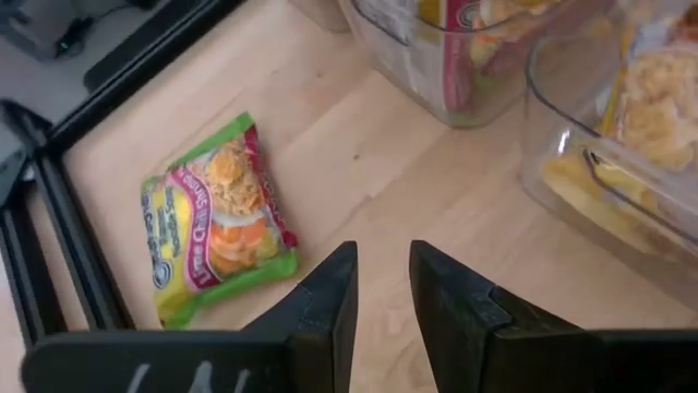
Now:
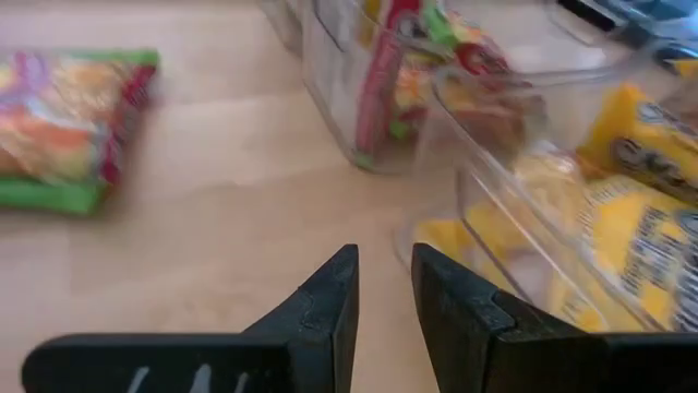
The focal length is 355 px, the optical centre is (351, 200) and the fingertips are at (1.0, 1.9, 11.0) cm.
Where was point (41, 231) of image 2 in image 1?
[274, 293]
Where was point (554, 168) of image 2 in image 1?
[676, 66]
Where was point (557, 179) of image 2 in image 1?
[683, 78]
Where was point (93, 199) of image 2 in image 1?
[295, 263]
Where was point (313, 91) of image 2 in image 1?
[383, 71]
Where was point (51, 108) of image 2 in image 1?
[231, 214]
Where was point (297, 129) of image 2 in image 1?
[387, 114]
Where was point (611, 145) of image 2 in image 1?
out of view
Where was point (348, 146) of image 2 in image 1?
[441, 113]
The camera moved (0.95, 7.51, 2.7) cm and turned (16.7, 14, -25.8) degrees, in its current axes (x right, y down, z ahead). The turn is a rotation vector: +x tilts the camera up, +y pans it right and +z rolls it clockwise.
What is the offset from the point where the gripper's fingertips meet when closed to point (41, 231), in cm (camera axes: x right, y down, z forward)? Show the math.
Same point in image 1: (274, 293)
Lens distortion: small
Corrected for the turn = (274, 293) rotated by (-16.7, -14, 25.8) degrees = (94, 353)
Parallax in y = 353 - 231 = 122 px
Pixels from centre = 353 - 200 = 153 px
Depth = (focal length * move down - pixels from centre * move ahead) / parallax = (355 * 7.51 - 153 * 2.7) / 122 = (2666.05 - 413.1) / 122 = 2252.95 / 122 = 18.5 cm
Right of the camera ~ -16.4 cm
Down from the camera ~ 1.7 cm
Offset = (right, down, depth) - fingertips = (-16.4, 1.7, 18.5) - (1.0, 1.9, 11.0) = (-17.4, -0.2, 7.5) cm
If I closed now, would that point be between the fingertips? no
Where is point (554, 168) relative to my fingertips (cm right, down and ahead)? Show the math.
Same point in image 1: (676, 66)
Lens distortion: small
Corrected for the turn = (676, 66) rotated by (-16.7, -14, 25.8) degrees = (543, 293)
Parallax in y = 293 - 168 = 125 px
Pixels from centre = 293 - 200 = 93 px
Depth = (focal length * move down - pixels from centre * move ahead) / parallax = (355 * 7.51 - 93 * 2.7) / 125 = (2666.05 - 251.1) / 125 = 2414.95 / 125 = 19.3 cm
Right of the camera = (x - centre x) * depth / focal length = (554 - 351) * 19.3 / 355 = 11.0 cm
Down from the camera = (y - centre y) * depth / focal length = (168 - 200) * 19.3 / 355 = -1.7 cm
Offset = (right, down, depth) - fingertips = (11.0, -1.7, 19.3) - (1.0, 1.9, 11.0) = (10.0, -3.6, 8.3) cm
If I closed now, would that point be between the fingertips? no
